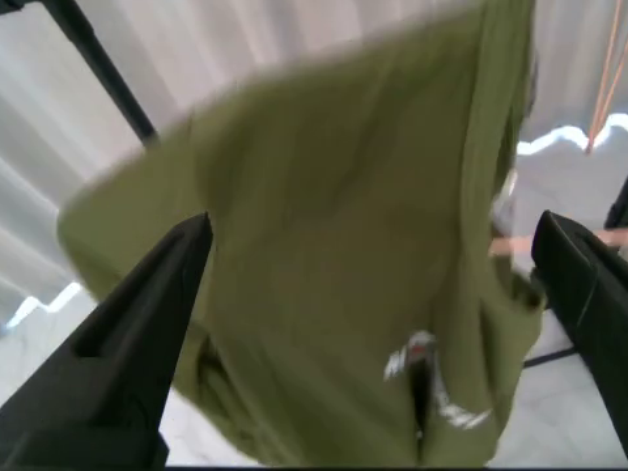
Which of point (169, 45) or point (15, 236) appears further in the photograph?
point (15, 236)

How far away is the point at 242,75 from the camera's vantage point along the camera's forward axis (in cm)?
117.4

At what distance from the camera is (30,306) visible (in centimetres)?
166.7

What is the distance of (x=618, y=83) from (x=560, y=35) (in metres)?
0.355

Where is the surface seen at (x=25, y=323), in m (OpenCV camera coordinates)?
(-1.072, 0.330, 1.634)

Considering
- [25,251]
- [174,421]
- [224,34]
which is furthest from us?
[25,251]

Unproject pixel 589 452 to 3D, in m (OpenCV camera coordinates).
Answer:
(0.661, 0.520, 0.964)

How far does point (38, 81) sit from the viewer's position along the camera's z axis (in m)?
1.106

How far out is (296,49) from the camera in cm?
116.3

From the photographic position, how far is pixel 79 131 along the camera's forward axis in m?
1.237

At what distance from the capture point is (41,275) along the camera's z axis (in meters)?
1.573

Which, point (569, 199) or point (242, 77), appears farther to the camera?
point (569, 199)

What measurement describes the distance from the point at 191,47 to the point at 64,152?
0.513 metres

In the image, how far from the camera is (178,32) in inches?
42.72

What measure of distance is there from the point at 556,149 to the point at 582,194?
0.234 meters

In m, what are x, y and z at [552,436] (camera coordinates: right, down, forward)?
(0.592, 0.498, 1.001)

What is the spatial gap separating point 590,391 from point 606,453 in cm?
14.3

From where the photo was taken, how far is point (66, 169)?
133.3 centimetres

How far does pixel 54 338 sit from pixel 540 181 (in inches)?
72.32

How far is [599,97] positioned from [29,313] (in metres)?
2.250

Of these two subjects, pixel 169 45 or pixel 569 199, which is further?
pixel 569 199

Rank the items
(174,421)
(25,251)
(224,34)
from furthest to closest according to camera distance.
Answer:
(25,251) → (174,421) → (224,34)

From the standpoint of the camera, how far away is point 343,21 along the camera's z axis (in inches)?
44.49
